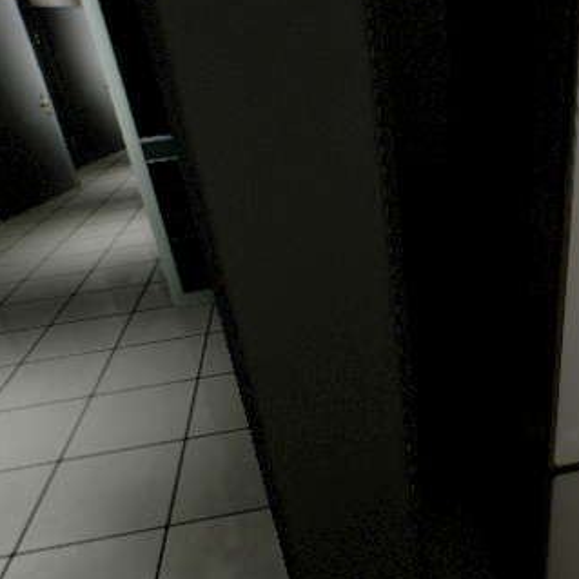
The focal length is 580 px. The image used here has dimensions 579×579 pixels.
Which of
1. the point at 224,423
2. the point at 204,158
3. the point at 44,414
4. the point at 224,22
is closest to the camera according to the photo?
the point at 224,22

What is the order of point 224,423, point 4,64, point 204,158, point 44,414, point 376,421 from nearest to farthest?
point 204,158
point 376,421
point 224,423
point 44,414
point 4,64

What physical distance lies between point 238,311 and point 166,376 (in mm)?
2309

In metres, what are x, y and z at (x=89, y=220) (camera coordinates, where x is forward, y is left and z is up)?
(6.37, 1.94, 0.62)

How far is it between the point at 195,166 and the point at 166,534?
1568 millimetres

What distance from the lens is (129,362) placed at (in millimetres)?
3148

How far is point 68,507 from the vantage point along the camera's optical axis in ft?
6.93

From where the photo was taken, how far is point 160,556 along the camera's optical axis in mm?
1792

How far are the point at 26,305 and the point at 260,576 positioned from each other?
3.16 metres

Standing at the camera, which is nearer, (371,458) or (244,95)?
(244,95)

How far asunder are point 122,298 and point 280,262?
354cm

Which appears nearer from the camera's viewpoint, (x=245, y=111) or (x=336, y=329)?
(x=245, y=111)

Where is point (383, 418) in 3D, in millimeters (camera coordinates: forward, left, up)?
(777, -132, -180)

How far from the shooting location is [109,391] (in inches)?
114

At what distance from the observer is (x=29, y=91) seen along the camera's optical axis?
7.44m

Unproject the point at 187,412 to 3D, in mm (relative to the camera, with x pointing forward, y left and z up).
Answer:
(2569, 432, -553)

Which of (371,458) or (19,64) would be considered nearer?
(371,458)

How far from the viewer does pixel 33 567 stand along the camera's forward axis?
6.11 feet

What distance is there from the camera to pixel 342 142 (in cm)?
65

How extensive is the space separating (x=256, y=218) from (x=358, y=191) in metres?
0.12

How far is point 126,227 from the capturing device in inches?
231

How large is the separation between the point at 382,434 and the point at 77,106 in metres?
9.91

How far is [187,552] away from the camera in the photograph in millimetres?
1782
